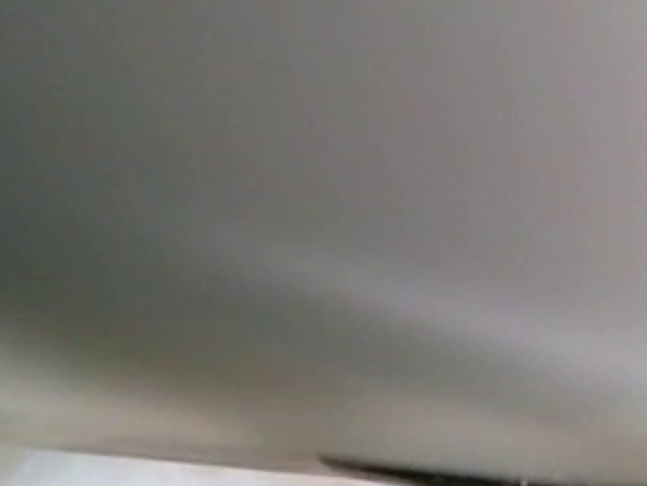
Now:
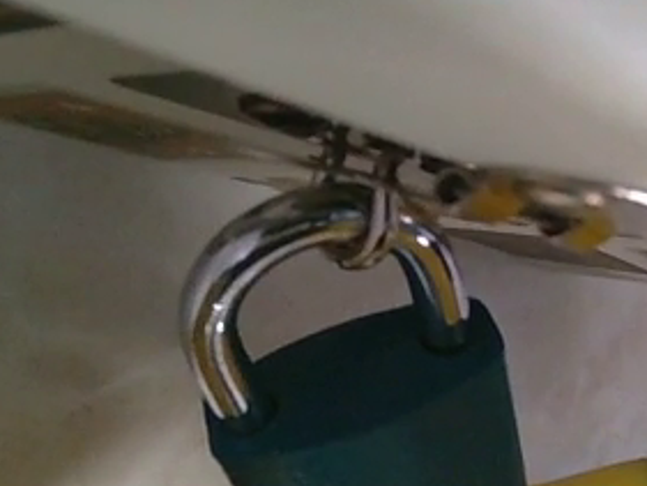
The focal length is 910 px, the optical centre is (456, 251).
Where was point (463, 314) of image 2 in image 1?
moved
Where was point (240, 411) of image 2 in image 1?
moved
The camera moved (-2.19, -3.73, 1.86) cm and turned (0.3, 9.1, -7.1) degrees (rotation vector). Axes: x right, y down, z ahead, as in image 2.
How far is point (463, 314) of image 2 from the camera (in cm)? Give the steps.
Same point in image 1: it moved, so can't triangulate
Depth by eye ≈ 7.4 cm
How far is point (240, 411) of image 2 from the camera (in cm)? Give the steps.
Same point in image 1: it moved, so can't triangulate
Depth by eye ≈ 7.0 cm
